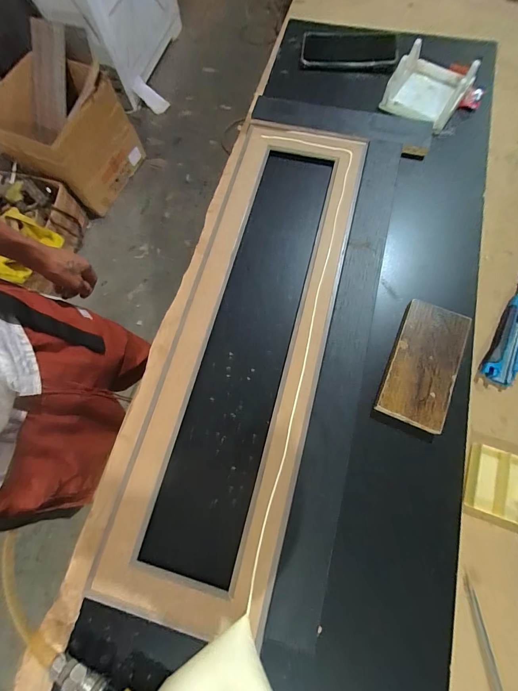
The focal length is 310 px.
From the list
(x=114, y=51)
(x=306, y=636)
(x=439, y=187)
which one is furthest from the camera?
(x=114, y=51)

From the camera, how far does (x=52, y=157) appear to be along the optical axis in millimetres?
1255

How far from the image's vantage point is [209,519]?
349 millimetres

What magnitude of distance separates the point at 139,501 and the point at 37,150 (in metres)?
1.510

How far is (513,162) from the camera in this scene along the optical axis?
1.582 ft

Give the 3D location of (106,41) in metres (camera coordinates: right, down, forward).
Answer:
(-0.699, -1.394, 1.404)

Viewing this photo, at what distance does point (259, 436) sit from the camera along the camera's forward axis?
0.374 m

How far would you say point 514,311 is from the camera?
39.9 centimetres

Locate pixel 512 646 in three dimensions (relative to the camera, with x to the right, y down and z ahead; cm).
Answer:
(25.2, 29.9, 30.4)

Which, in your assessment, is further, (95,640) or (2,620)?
(2,620)

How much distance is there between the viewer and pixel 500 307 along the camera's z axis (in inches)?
15.97

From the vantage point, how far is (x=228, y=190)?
473 millimetres

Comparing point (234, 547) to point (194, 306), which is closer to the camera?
point (234, 547)

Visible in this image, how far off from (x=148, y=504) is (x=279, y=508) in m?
0.148

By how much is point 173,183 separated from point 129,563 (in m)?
1.577

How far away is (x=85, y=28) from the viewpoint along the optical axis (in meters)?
1.345

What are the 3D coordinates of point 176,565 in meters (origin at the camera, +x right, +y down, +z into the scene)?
(-0.090, 0.240, 0.334)

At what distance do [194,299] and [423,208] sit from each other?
1.178 ft

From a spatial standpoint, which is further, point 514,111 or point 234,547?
point 514,111

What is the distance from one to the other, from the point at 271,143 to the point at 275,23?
1725 mm

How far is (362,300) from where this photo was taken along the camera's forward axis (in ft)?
1.317

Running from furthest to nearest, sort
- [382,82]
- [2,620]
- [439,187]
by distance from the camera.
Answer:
[2,620]
[382,82]
[439,187]

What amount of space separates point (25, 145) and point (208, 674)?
1.689 metres
